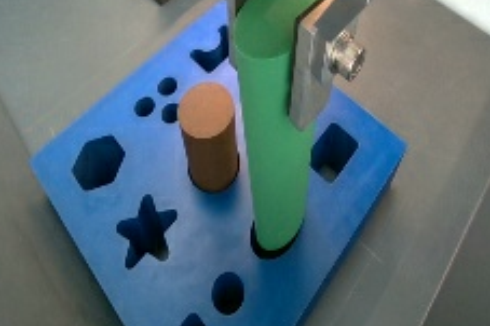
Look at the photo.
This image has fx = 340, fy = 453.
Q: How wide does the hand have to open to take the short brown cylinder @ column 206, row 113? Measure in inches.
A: 1.4 in.
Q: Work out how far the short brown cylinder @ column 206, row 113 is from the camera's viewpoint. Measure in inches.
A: 9.4 in.
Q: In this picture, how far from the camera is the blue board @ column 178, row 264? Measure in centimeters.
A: 24.3 cm.
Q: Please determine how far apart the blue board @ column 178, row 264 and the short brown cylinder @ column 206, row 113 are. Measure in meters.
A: 0.084 m.
